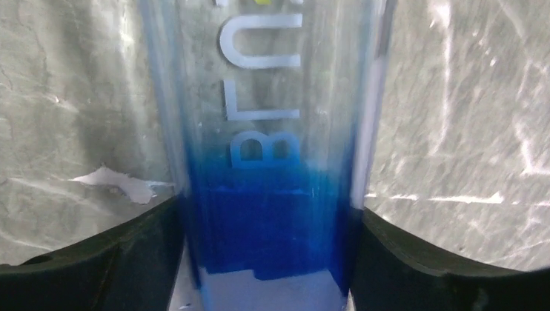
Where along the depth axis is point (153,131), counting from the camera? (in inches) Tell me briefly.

The camera is 5.4 inches from point (153,131).

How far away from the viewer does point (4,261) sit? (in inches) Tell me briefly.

5.4 inches or so.

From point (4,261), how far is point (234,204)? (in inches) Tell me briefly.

Straight line: 4.2 inches.

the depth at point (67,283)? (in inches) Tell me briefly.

Roughly 2.5 inches from the viewpoint.

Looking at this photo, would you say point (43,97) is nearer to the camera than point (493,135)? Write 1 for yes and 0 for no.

1

